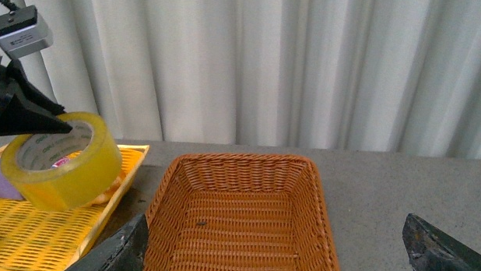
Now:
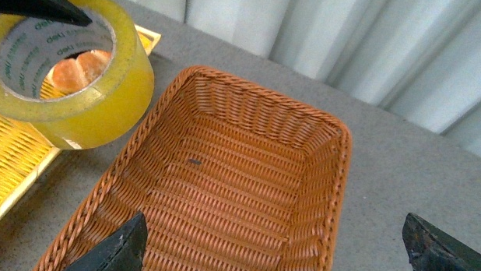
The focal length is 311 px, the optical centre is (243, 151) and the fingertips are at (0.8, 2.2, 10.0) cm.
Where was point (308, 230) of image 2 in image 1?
[310, 243]
